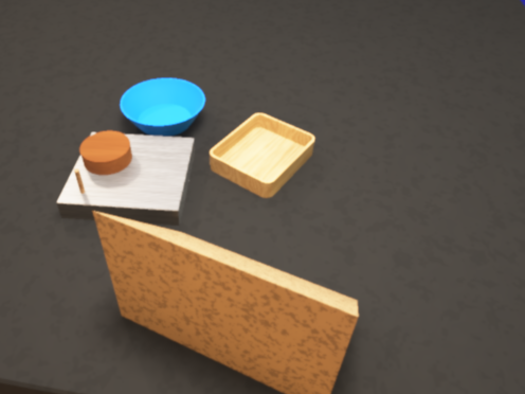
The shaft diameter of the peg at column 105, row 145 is 0.045 metres.
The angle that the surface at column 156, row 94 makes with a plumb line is 32°.
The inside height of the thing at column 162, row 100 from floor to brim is 0.024 metres.
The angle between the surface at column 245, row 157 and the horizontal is 0°.
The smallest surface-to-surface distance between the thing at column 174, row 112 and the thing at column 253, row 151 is 0.042 metres.
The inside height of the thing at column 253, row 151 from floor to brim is 0.017 metres.
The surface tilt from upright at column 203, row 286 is 0°.
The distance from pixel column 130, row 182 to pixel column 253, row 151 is 0.128 metres.
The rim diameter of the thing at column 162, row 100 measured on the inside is 0.086 metres.
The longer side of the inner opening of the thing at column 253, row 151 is 0.082 metres.
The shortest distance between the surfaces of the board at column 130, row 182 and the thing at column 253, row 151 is 0.018 metres.
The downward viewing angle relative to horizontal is 46°.
